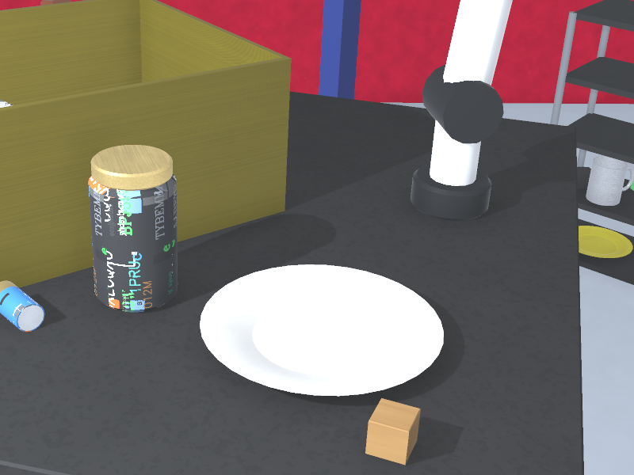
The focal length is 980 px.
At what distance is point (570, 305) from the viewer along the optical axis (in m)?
0.917

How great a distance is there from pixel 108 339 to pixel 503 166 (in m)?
0.583

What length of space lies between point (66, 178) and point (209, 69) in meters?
0.280

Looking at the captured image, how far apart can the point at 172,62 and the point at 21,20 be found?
0.574 ft

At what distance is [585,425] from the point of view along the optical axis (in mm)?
2079

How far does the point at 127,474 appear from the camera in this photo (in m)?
0.678

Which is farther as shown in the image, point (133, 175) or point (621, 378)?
point (621, 378)

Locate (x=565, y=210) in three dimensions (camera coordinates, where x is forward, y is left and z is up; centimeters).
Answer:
(110.3, -27.8, 3.0)

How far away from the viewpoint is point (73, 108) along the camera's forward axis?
856 millimetres

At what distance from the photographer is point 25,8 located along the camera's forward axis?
3.620ft

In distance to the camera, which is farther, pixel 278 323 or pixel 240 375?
pixel 278 323

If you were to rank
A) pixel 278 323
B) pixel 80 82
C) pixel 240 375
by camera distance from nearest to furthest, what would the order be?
pixel 240 375
pixel 278 323
pixel 80 82

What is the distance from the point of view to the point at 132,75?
1221 mm

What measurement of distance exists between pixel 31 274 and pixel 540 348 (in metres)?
0.459

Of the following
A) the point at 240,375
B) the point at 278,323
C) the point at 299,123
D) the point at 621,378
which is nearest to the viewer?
the point at 240,375

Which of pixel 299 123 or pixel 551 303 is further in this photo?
pixel 299 123

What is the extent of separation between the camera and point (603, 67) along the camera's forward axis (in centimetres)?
264.3

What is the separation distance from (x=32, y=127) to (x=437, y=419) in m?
0.417

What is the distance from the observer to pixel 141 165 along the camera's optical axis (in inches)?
32.29

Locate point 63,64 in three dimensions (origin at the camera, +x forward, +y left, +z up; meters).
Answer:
(1.156, 0.298, 0.203)

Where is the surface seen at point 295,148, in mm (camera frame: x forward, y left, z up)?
(1226, 27, 111)

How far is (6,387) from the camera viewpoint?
2.490 feet

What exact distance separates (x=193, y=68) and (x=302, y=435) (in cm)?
54.2
